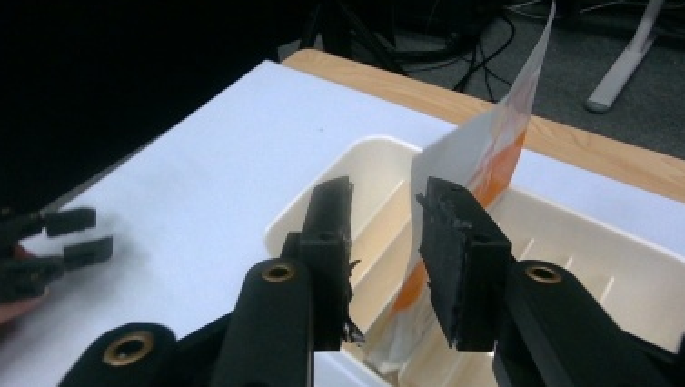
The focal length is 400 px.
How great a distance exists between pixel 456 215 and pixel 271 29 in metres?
1.454

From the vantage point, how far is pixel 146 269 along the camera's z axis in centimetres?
38.7

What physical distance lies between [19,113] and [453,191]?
1.019 meters

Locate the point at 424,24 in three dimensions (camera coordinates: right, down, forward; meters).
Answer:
(0.357, -0.737, 1.714)

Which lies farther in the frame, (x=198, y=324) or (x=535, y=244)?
(x=198, y=324)

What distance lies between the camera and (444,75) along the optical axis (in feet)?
5.335

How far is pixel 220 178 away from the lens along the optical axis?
453 mm

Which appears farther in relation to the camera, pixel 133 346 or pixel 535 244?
pixel 535 244

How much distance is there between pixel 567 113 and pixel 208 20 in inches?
48.38

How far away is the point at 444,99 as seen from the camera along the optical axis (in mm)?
508

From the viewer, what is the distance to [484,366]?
0.276 metres

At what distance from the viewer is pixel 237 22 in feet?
4.049

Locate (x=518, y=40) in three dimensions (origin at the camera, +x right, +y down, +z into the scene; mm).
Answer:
(771, -668, 1708)

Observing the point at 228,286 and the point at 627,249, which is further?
the point at 228,286

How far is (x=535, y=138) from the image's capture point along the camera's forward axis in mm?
440

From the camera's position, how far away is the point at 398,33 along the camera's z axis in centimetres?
183.2

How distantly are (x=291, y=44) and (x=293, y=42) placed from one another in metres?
0.011

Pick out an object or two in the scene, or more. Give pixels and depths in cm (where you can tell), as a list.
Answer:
- glossy orange-and-white packet (473, 169)
- smooth cream plastic tray (638, 277): 24.0 cm
